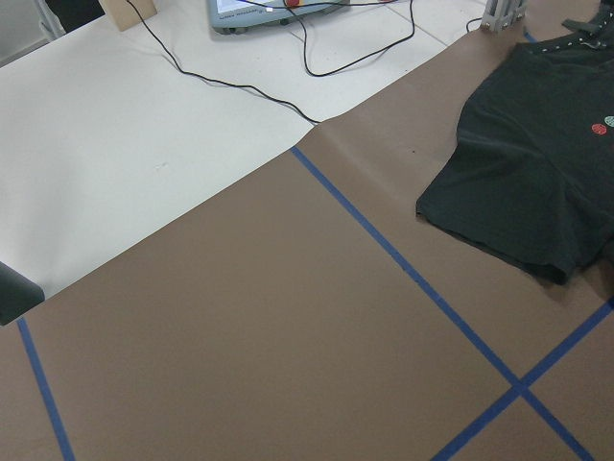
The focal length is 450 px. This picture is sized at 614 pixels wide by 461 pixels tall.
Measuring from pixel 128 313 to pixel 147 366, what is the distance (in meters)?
0.07

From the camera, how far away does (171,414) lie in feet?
1.52

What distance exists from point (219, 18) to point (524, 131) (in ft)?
2.11

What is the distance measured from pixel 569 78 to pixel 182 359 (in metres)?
0.63

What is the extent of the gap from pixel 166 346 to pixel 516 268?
0.40 m

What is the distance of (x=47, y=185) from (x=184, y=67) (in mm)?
346

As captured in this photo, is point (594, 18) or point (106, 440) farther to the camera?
point (594, 18)

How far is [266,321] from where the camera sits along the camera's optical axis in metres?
0.50

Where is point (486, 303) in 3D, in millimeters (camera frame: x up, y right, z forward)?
(-76, 195, 484)

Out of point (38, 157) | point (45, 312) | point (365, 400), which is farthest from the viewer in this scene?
point (38, 157)

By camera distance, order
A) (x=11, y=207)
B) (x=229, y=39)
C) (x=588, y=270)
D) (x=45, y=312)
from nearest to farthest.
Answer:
(x=588, y=270)
(x=45, y=312)
(x=11, y=207)
(x=229, y=39)

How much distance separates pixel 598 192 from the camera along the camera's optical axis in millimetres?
538

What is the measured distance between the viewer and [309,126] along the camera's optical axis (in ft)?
2.56

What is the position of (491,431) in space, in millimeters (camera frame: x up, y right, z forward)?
(-188, 174, 422)

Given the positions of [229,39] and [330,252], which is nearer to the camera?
[330,252]

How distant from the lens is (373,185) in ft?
1.89

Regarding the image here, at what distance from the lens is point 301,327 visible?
0.49 m

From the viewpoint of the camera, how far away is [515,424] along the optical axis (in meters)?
0.42

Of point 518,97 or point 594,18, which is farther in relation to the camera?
point 594,18

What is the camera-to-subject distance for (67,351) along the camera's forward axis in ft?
1.67

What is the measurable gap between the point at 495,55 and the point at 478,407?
1.674 ft

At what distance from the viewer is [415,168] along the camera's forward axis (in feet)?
1.91

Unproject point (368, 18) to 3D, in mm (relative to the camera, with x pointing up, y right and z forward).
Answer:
(436, 125, 908)
